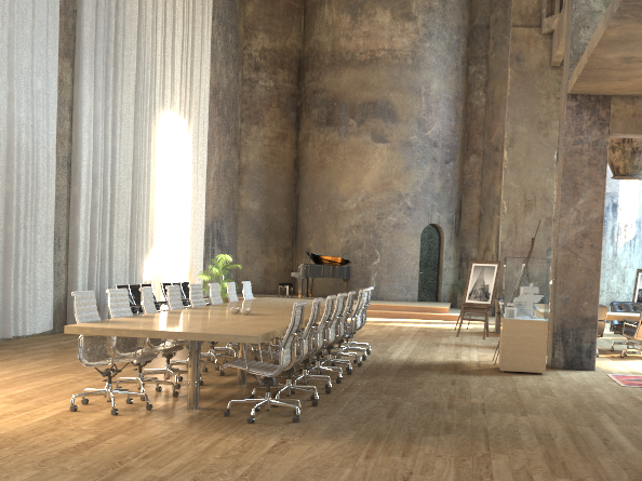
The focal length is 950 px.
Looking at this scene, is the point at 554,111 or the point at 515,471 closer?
the point at 515,471

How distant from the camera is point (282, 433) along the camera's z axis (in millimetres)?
7425

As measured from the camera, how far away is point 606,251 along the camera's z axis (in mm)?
26304

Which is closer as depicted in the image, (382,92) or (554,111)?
(554,111)

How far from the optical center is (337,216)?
27.5m

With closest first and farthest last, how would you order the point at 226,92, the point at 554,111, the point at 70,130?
the point at 70,130 < the point at 554,111 < the point at 226,92

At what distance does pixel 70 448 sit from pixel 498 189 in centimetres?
2226

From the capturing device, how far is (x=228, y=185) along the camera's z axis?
26821 mm

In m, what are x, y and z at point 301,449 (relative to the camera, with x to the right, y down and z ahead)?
(-0.15, 1.52, 6.84)

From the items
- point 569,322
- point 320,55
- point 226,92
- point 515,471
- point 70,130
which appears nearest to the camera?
point 515,471

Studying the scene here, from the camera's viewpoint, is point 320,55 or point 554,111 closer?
point 554,111

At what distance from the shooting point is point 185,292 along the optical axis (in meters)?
19.8

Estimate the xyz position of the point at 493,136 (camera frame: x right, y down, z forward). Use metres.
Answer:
(5.06, -3.03, 27.98)

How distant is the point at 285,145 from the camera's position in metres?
28.9

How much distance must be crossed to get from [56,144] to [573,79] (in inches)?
327

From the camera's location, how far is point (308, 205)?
28339 mm

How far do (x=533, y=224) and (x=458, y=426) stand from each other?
1265cm

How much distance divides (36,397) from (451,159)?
2051 cm

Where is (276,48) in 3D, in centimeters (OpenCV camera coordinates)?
(-128, -559, 2855)

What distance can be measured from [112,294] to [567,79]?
7353 millimetres

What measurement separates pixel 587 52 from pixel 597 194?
2.65m

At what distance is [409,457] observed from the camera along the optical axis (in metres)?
6.65

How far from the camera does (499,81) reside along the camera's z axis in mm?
27836
